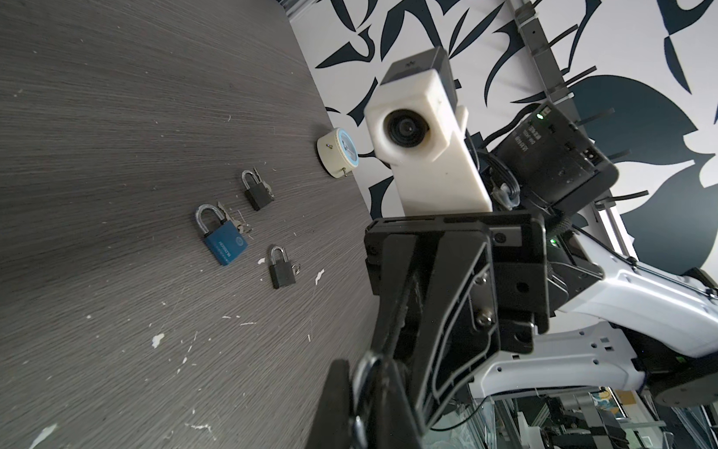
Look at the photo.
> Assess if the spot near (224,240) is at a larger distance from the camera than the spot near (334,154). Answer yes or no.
No.
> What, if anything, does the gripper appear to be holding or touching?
The gripper appears to be holding a shiny, curved, silver-coloured object between its fingers.
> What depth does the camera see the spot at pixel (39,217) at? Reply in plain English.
In camera coordinates, the spot at pixel (39,217) has a depth of 8.0 in.
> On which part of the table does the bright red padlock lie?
The coloured padlock is blue, not red.
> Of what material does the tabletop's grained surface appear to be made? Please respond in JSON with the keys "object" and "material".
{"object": "tabletop", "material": "wood or wood-effect laminate"}
